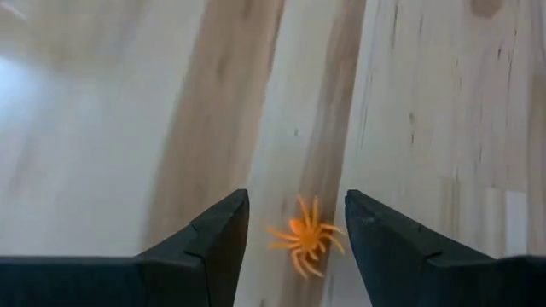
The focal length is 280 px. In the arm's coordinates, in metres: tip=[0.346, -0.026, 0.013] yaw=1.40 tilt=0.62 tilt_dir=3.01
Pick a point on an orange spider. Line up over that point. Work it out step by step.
Orange spider: pixel (305, 227)
Spot straight below the gripper: (297, 208)
Error right in the picture ≈ 0.004 m
Error up in the picture ≈ -0.009 m
Picture right, in the arm's axes = (cos(yaw), sin(yaw)) = (cos(1.40), sin(1.40)) = (0.170, 0.985)
Picture up, in the arm's axes = (-sin(yaw), cos(yaw)) = (-0.985, 0.170)
Move = error right · picture right + error up · picture up = 0.004 · (0.170, 0.985) + (-0.009) · (-0.985, 0.170) = (0.010, 0.002) m
Goal = tip + move = (0.346, -0.026) + (0.010, 0.002) = (0.356, -0.024) m
Distance to move = √(0.010² + 0.002²) = 0.010 m
Lined up before the move (within 0.02 m)? 0.010 < 0.02, so yes
